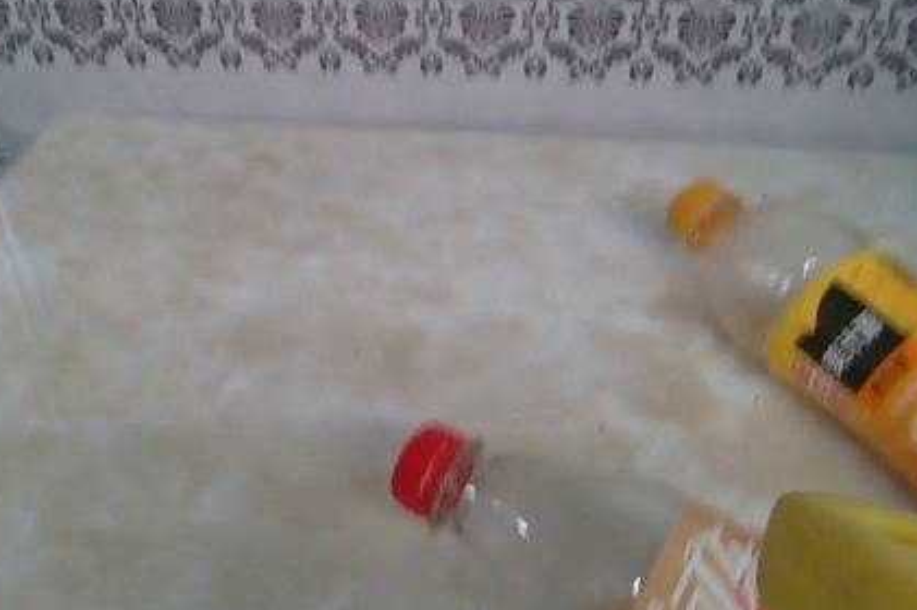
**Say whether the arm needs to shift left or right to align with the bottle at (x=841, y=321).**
Easy: right.

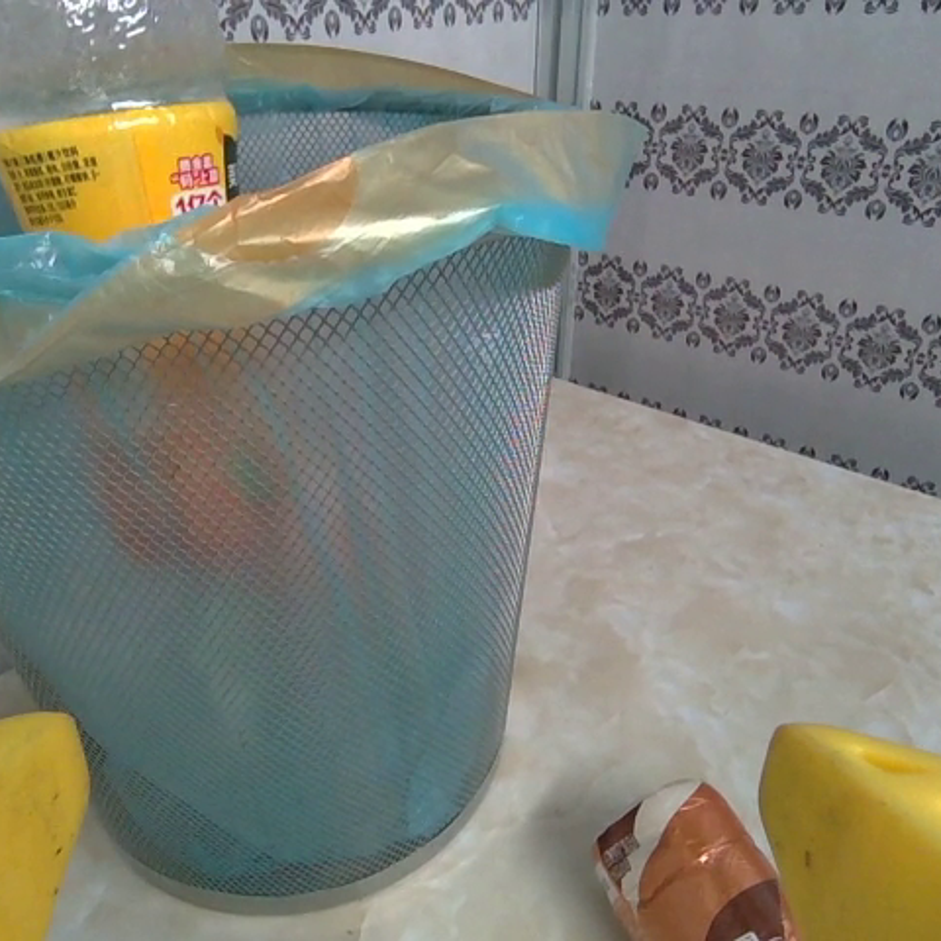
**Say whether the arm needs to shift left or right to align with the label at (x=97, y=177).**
Easy: left.

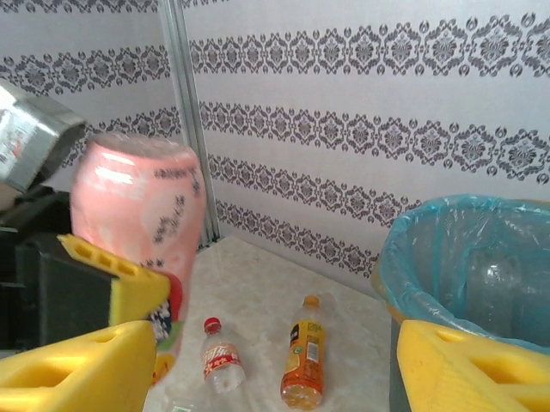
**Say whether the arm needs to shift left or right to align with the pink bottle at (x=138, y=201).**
Easy: left.

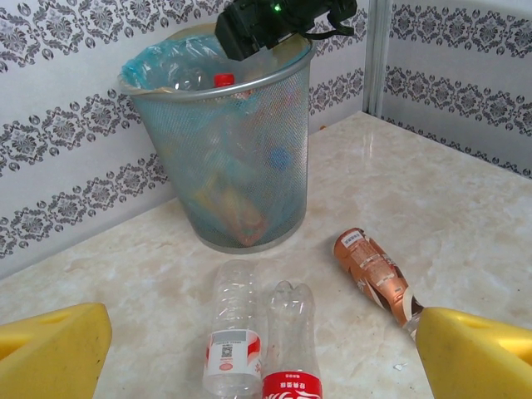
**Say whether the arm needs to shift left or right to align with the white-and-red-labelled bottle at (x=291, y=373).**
Easy: right.

